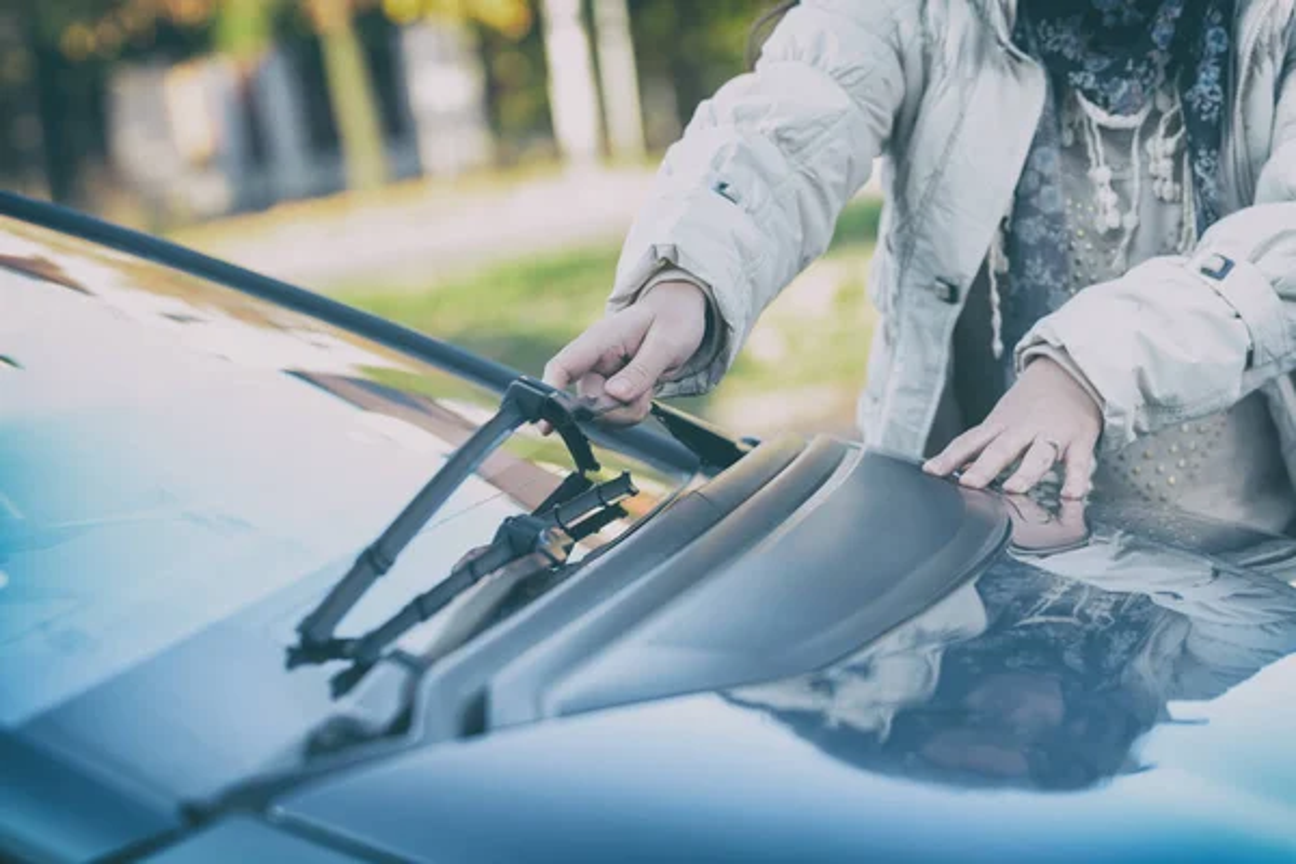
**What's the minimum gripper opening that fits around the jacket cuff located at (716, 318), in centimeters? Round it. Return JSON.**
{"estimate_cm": 14}

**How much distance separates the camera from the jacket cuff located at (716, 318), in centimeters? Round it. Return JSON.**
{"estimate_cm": 221}

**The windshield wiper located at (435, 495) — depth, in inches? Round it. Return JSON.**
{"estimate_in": 75}

